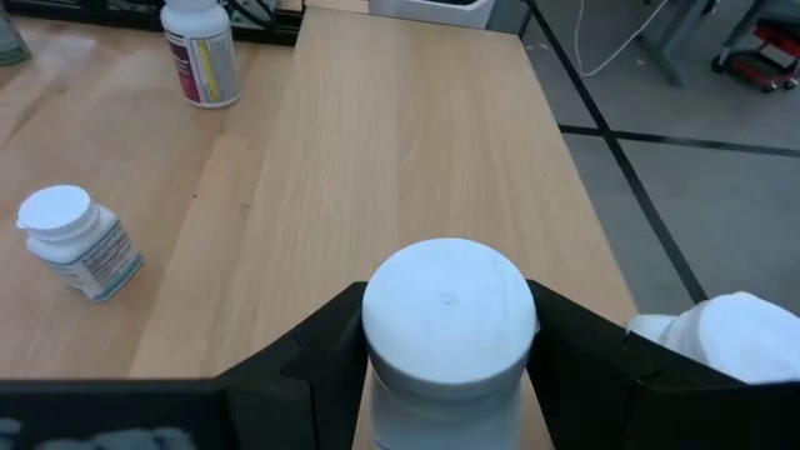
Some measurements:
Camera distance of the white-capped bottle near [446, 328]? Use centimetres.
8.4 cm
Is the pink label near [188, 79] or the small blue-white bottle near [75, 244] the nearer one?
the small blue-white bottle
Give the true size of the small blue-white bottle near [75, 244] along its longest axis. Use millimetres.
87 mm
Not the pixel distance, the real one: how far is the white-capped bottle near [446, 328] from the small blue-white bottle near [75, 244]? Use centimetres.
29.3 cm
